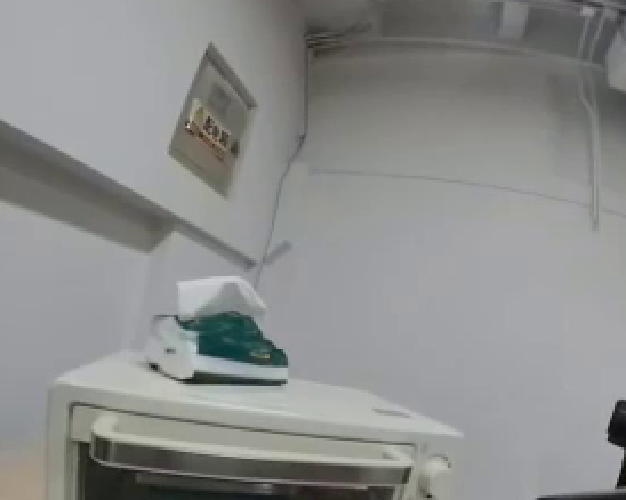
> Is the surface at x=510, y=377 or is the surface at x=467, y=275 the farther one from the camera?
The surface at x=467, y=275
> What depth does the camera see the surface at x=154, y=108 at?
About 1.20 meters
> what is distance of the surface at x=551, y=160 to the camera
About 1.78 meters
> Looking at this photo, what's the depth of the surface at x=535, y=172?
About 1.78 meters
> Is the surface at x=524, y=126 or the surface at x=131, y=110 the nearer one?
The surface at x=131, y=110
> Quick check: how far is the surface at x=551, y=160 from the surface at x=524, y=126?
About 0.26 meters
